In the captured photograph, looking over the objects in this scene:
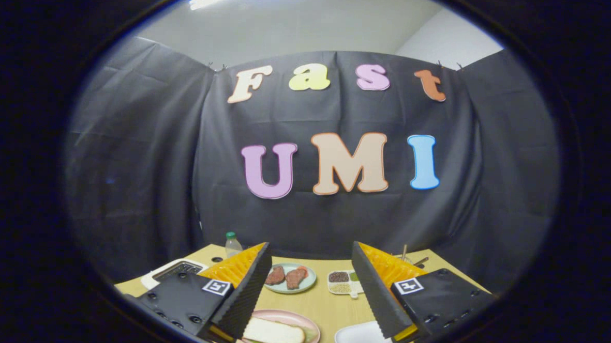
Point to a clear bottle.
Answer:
(233, 245)

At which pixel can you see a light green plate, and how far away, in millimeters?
(306, 284), 468 millimeters

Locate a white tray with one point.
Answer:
[357,338]

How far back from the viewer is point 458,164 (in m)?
0.66

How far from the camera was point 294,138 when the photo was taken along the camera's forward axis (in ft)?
2.87

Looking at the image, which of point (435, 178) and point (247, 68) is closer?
point (435, 178)

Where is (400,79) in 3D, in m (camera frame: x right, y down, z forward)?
(0.599, -0.704, 0.823)

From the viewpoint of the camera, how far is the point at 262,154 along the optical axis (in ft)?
2.94

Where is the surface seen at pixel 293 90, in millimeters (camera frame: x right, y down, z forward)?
(-82, -563, 915)

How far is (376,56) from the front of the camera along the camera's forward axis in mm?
874

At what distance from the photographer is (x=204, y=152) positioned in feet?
3.00

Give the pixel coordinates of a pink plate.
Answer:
(293, 315)

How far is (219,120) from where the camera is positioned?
0.95 m

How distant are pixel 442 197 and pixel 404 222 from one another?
0.27 metres

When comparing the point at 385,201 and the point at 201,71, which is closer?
the point at 385,201

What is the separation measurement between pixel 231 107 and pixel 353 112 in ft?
2.50

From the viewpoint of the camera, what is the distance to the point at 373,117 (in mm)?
822

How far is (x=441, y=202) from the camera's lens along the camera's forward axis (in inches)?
26.29

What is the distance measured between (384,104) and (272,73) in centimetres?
75.3

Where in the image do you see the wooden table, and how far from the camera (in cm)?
(325, 305), 34.8 cm

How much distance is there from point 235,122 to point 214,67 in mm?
802

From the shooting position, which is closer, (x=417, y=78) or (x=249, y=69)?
(x=417, y=78)

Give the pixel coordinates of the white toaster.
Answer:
(173, 270)
